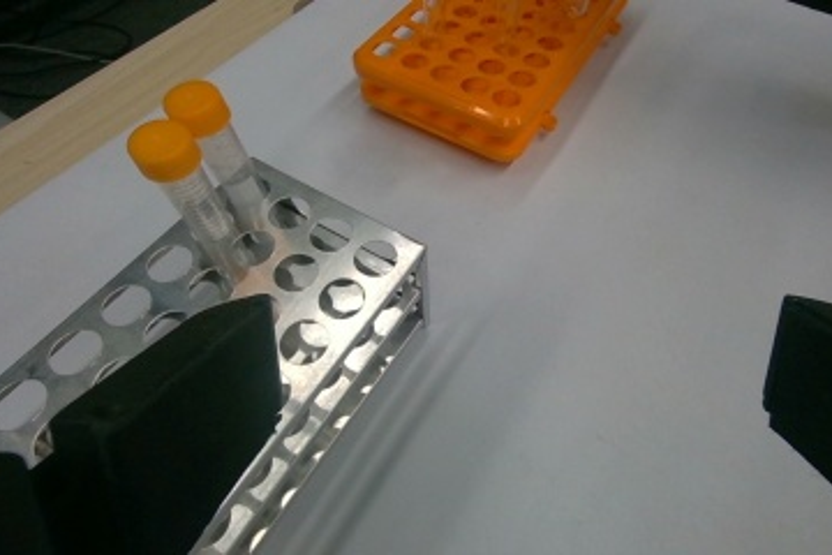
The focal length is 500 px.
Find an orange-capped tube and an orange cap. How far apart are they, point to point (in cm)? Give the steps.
Orange-capped tube: at (165, 151), depth ≈ 17.3 cm
Orange cap: at (195, 105), depth ≈ 18.3 cm
Gap across the image ≈ 2.0 cm
Depth gap = 18.3 - 17.3 = 1.0 cm
Total distance = √(gap across the image² + depth gap²) = √(2.0² + 1.0²) = 2.2 cm
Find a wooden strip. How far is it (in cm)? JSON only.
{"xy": [52, 137], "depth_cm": 36.5}
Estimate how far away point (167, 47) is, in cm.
42.3
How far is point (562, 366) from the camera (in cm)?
27.5
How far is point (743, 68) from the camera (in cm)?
41.7
